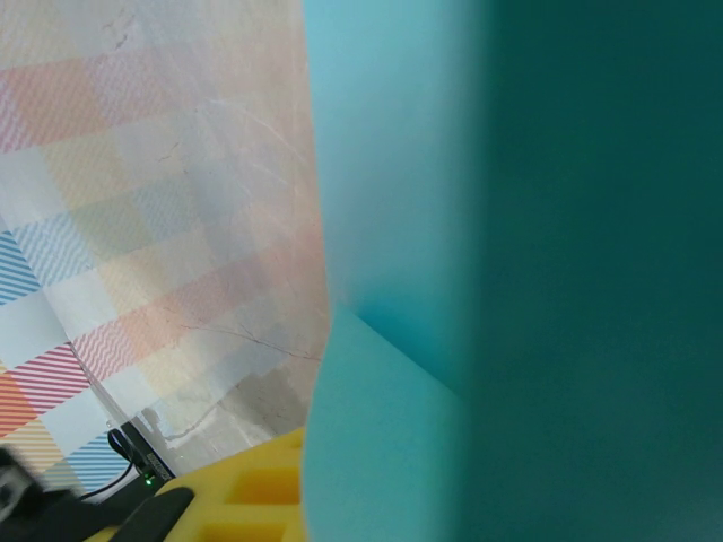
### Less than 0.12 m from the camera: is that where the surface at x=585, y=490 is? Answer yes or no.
yes

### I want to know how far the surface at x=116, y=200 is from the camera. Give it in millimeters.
Roughly 161 mm from the viewpoint.

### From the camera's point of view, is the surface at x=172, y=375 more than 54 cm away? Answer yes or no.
no

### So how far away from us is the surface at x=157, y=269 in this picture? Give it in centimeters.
I'd estimate 16.2 cm.

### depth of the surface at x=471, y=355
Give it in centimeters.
I'd estimate 6.5 cm.

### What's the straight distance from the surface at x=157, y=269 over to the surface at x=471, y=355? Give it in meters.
I get 0.133 m.

